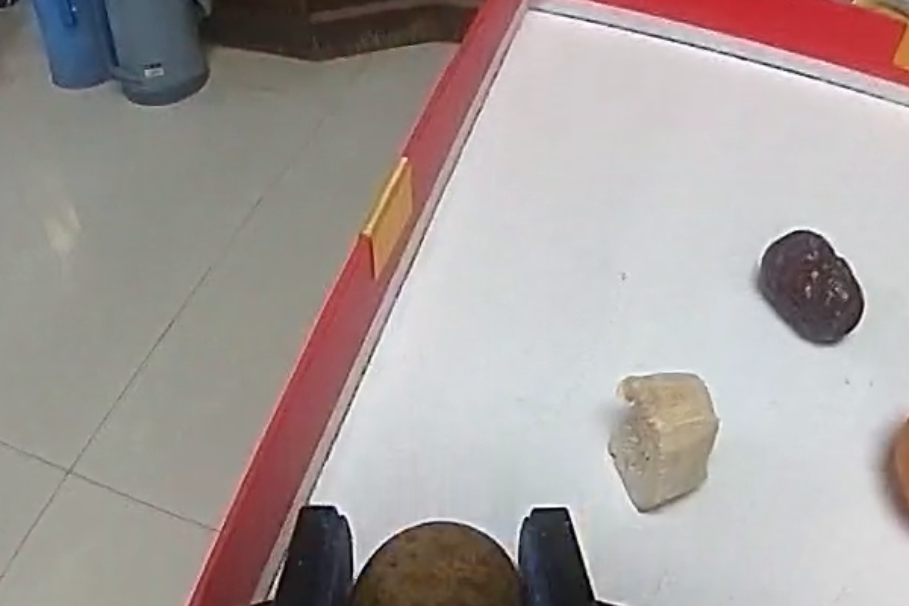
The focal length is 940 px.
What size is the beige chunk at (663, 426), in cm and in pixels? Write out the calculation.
Physical size ≈ 2.5 cm
Edge pixels: (663, 373), (663, 505)
Size in pixels = 505 - 373 = 132 px
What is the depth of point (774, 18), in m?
0.27
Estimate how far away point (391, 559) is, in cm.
11.9
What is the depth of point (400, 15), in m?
1.63
